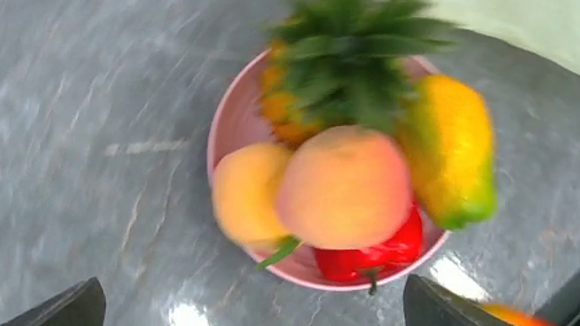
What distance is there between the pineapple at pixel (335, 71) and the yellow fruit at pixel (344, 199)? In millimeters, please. 66 millimeters
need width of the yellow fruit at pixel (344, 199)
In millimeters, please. 72 millimeters
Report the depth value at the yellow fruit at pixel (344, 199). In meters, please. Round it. 0.28 meters
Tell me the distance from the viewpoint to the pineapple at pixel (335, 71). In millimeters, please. 267 millimeters
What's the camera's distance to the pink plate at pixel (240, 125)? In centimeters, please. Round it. 41 centimeters
